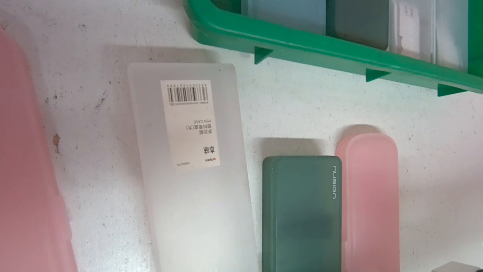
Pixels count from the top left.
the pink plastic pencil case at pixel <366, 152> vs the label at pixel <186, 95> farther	pink plastic pencil case
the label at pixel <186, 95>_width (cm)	3.1
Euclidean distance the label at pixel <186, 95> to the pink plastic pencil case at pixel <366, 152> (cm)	18.1
